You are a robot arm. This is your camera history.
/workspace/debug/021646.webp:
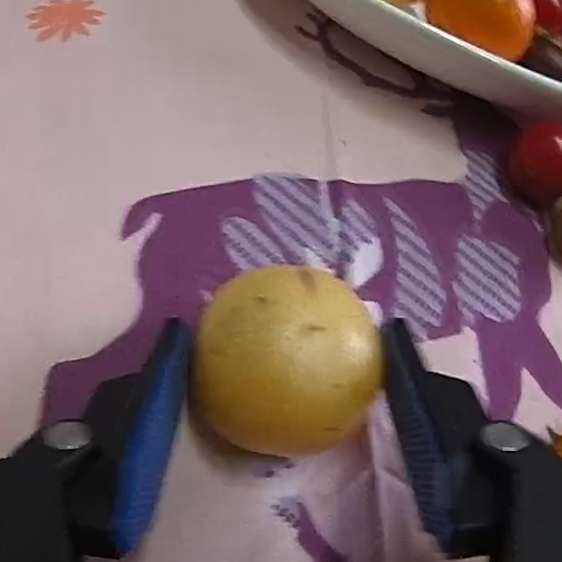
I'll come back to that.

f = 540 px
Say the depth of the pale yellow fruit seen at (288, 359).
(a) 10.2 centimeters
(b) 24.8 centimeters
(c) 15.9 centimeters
(a) 10.2 centimeters
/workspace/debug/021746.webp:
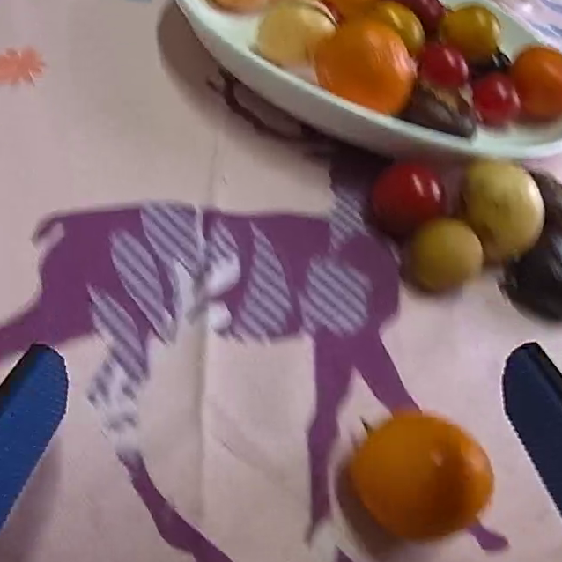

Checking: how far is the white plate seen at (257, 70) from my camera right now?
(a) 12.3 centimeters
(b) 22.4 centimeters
(b) 22.4 centimeters
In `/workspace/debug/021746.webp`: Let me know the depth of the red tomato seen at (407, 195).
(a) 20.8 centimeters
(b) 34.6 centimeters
(a) 20.8 centimeters
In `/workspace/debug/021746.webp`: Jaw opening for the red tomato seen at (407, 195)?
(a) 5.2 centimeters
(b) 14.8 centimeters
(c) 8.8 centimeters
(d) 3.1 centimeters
(d) 3.1 centimeters
